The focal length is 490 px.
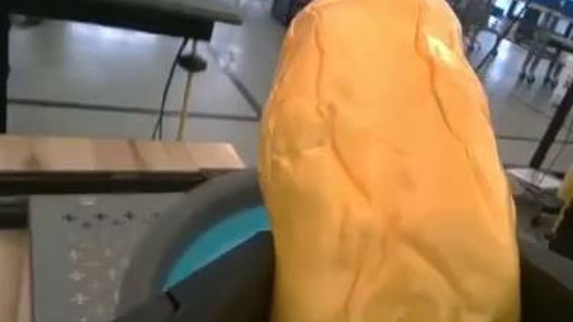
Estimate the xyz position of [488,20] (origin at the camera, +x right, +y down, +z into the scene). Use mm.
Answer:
(1876, -1306, 4388)

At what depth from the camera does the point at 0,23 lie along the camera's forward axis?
0.75 meters

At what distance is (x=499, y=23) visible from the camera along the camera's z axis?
4361mm

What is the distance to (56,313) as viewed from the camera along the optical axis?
0.766 ft

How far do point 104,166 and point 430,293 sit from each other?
0.56 metres

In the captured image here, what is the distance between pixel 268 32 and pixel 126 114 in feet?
8.04

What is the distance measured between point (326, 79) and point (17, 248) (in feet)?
1.51

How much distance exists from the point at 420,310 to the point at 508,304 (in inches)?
0.64

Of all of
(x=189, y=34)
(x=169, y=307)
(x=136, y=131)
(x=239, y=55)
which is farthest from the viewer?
(x=239, y=55)

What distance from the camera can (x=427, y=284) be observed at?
0.08 meters

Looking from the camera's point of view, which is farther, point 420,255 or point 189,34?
point 189,34

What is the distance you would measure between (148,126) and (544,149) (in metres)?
2.36

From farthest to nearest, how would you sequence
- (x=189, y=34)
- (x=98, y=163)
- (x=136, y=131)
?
(x=136, y=131), (x=189, y=34), (x=98, y=163)

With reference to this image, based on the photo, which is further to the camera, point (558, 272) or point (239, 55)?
point (239, 55)

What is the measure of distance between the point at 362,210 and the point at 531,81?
17.206 ft

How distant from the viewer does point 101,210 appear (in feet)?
0.99

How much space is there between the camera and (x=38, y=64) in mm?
2832

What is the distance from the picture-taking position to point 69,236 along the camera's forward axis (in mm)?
277

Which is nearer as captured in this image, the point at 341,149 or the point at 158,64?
the point at 341,149

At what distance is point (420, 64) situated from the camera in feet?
0.33

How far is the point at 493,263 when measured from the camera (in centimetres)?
8.3

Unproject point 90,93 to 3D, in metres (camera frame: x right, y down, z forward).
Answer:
(-0.990, -0.345, 2.672)

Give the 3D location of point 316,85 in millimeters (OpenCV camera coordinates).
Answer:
(6, -15, 101)
